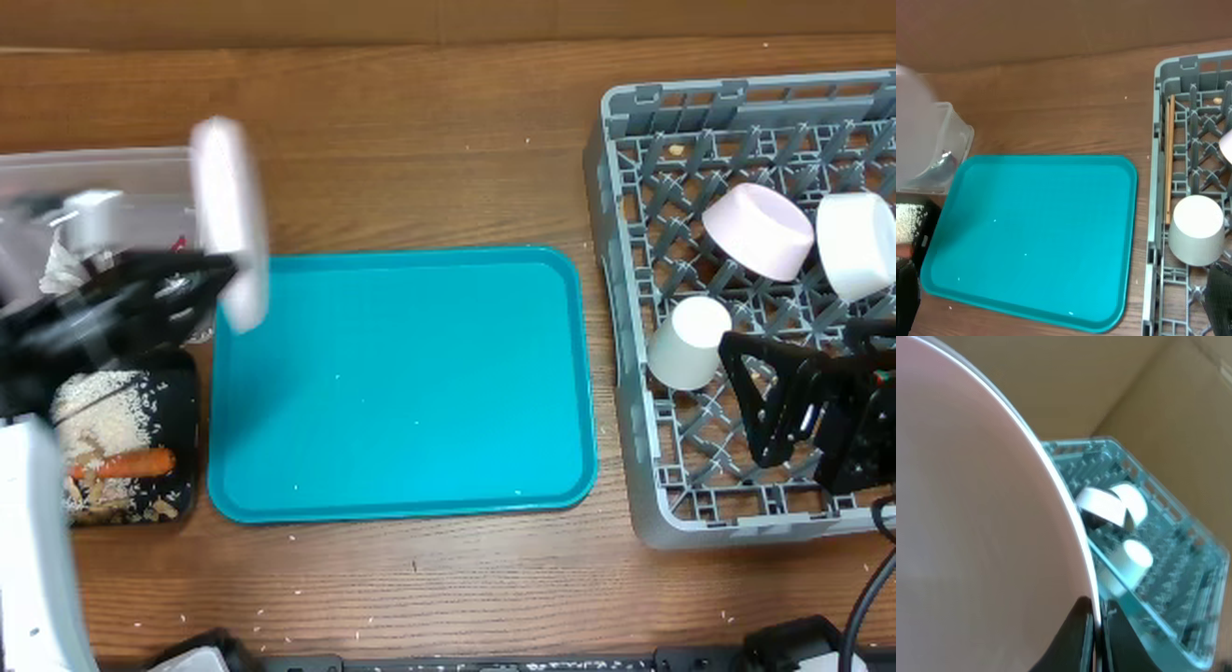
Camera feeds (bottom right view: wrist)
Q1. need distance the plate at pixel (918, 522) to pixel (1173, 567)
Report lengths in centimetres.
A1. 71.9 cm

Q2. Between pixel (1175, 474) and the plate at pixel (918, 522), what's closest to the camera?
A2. That's the plate at pixel (918, 522).

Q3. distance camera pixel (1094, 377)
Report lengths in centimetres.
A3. The camera is 85.3 cm from pixel (1094, 377).

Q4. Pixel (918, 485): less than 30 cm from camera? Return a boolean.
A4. true

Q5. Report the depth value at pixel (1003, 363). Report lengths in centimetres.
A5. Close to 61.6 cm.

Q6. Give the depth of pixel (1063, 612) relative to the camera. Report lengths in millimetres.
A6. 103 mm, roughly.

